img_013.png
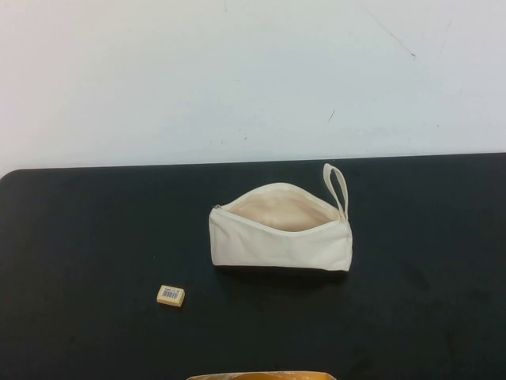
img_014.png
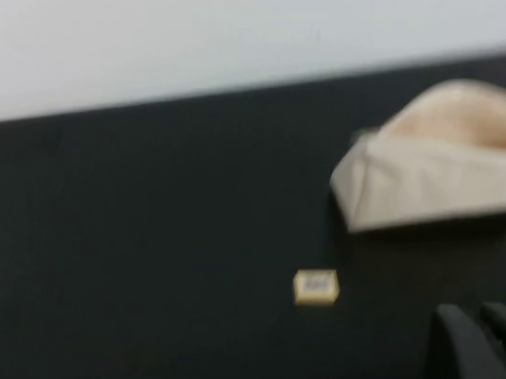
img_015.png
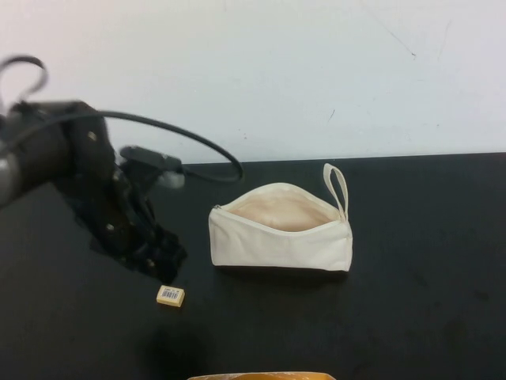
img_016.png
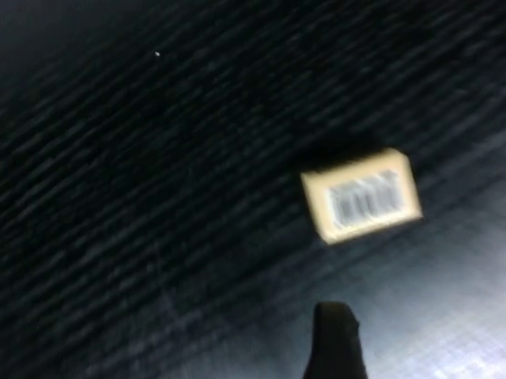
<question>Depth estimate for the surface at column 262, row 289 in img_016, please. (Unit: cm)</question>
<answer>Depth: 18.3 centimeters.</answer>
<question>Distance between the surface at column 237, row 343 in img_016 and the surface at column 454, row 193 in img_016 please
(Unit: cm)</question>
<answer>About 8.5 centimeters.</answer>
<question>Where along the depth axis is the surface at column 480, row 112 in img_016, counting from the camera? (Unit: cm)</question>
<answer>The depth is 18.1 centimeters.</answer>
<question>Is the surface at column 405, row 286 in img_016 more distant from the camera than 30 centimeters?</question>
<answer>no</answer>
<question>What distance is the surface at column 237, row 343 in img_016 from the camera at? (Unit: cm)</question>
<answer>It's about 18.5 centimeters away.</answer>
